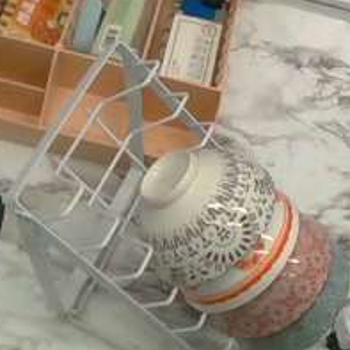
how far away is the spot at pixel <224, 62> from the camera in this shot
Answer in a sentence.
Seen from the camera, the spot at pixel <224, 62> lies at a depth of 705 millimeters.
So is the spot at pixel <91, 288> further from the camera than 1000 millimeters, would you say? Write 1 for yes and 0 for no.
0
I want to know how far the spot at pixel <281, 77> is from the camera. Answer in a sentence.
Relative to the camera, the spot at pixel <281, 77> sits at a depth of 797 millimeters.
Please determine how far apart the spot at pixel <281, 77> and the spot at pixel <233, 84> are. Answer in a sentence.
The spot at pixel <233, 84> lies at a distance from the spot at pixel <281, 77> of about 60 millimeters.
I'd like the distance from the camera to the spot at pixel <311, 196>. Answer in a sentence.
Relative to the camera, the spot at pixel <311, 196> sits at a depth of 732 millimeters.
Estimate how far from the lens the spot at pixel <233, 84> is. Answer in a sentence.
From the lens, the spot at pixel <233, 84> is about 783 millimeters away.
the depth at the spot at pixel <239, 130>? Answer in a sentence.
The spot at pixel <239, 130> is at a depth of 756 millimeters.
